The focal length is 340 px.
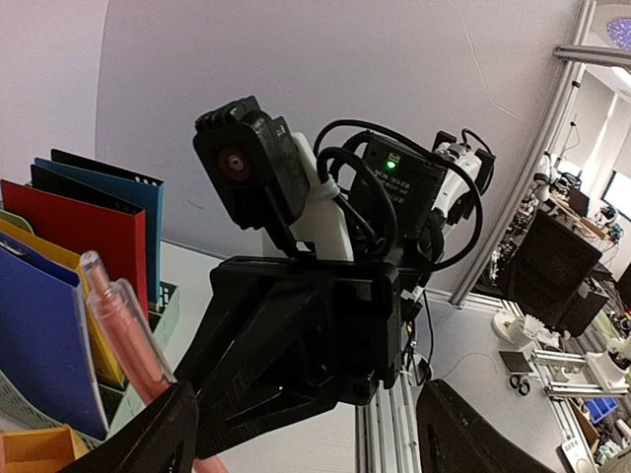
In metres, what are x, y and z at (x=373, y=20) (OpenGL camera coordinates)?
(0.136, 0.425, -0.577)

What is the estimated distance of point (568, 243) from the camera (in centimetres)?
149.6

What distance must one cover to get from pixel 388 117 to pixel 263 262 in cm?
59.8

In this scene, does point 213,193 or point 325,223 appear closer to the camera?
point 325,223

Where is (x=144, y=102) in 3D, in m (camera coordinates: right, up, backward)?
(-0.379, 0.300, -0.687)

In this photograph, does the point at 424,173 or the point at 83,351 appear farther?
the point at 83,351

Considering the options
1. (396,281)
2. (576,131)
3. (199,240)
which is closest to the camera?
(396,281)

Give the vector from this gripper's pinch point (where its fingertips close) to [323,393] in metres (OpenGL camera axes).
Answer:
(0.008, -0.019, -0.044)

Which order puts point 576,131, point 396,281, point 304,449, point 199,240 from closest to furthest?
1. point 396,281
2. point 304,449
3. point 199,240
4. point 576,131

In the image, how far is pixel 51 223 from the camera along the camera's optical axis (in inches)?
13.68

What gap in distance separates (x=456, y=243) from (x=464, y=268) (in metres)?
0.087

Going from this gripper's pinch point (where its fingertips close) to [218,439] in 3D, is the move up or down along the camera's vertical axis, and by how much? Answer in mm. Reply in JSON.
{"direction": "down", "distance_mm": 23}

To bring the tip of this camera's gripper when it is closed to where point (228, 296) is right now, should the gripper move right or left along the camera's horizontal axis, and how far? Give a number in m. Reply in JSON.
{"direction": "left", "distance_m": 0.035}

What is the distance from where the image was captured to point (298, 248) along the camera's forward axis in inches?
6.09

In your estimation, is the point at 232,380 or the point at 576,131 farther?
the point at 576,131

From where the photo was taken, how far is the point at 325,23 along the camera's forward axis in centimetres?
58.8

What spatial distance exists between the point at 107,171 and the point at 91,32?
1.384 feet

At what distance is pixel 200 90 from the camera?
0.671m

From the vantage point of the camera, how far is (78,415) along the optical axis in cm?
30.6

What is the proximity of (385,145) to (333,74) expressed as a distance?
0.523 metres

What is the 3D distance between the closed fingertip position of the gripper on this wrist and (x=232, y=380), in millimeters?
30

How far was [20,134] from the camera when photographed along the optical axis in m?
0.456

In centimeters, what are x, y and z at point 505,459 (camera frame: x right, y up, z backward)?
(4.1, -4.7, -5.0)

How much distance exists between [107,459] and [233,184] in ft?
0.354

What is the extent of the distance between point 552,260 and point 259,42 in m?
1.914

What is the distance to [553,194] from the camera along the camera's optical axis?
2.607 m

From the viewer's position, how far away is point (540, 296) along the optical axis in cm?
168.0
